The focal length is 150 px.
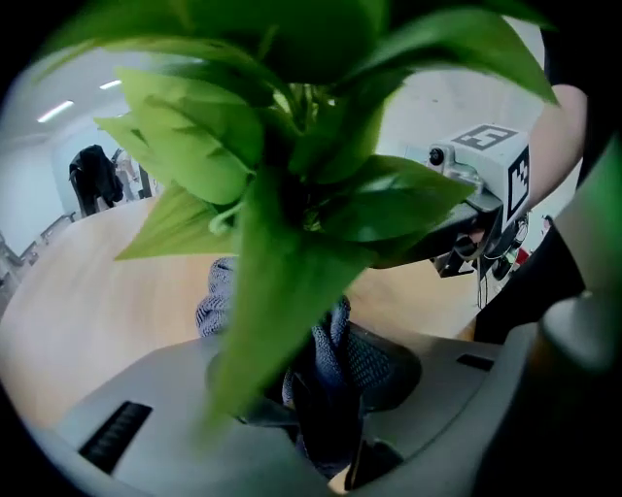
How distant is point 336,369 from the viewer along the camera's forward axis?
0.08 metres

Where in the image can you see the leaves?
(293, 224)

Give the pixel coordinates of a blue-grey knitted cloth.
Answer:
(340, 354)

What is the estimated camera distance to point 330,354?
0.257 feet
